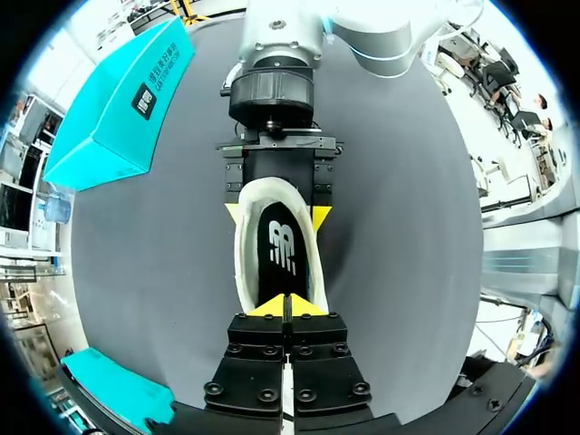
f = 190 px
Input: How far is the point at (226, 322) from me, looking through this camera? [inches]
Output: 9.1
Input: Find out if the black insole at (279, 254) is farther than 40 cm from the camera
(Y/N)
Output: N.
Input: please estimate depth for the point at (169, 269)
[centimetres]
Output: 23.9
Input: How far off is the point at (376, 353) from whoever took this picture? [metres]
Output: 0.225
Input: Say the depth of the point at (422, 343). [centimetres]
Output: 22.4
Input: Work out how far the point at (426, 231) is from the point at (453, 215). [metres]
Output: 0.085
